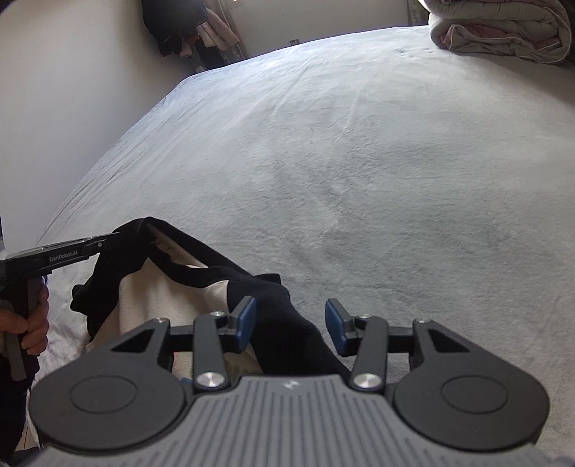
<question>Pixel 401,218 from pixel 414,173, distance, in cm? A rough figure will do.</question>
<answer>Best guess: 7 centimeters.</answer>
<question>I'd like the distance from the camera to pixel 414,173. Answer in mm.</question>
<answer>Somewhere near 279 millimeters.</answer>
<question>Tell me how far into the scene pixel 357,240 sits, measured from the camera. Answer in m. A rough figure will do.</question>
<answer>0.25 meters, roughly.</answer>
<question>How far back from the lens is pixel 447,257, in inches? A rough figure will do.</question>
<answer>Estimated at 8 inches.</answer>
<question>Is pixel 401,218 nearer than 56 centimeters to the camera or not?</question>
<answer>Yes.</answer>
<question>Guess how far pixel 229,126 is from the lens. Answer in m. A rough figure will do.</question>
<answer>I'd say 0.57 meters.</answer>
